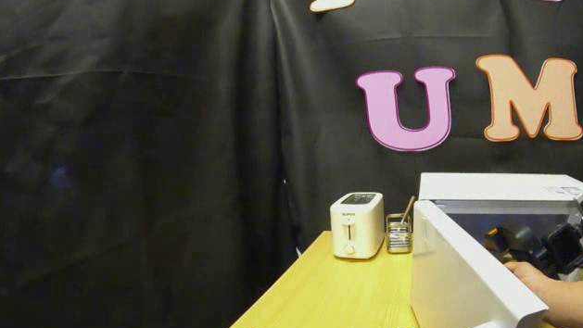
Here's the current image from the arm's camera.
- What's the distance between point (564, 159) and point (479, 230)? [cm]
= 57.1
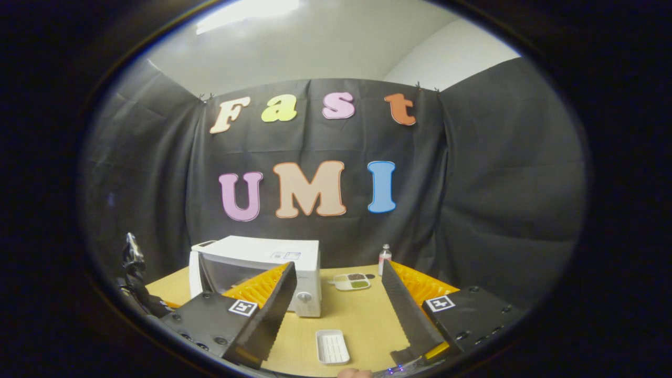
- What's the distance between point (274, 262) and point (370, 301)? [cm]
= 45.3
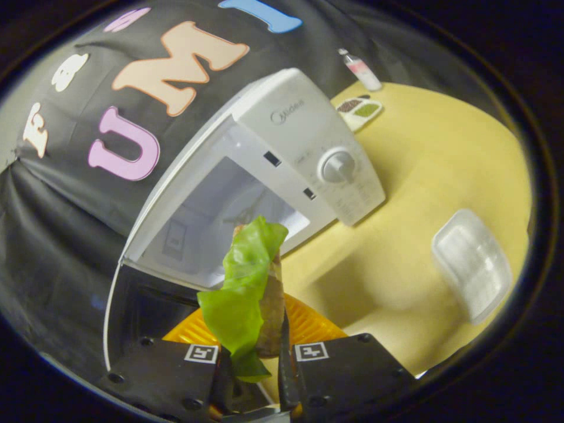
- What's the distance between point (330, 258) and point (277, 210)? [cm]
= 15.9
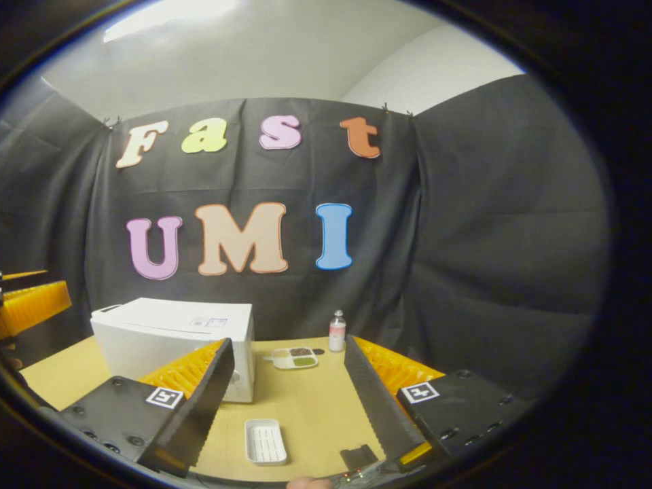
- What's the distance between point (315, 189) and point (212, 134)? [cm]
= 63.7
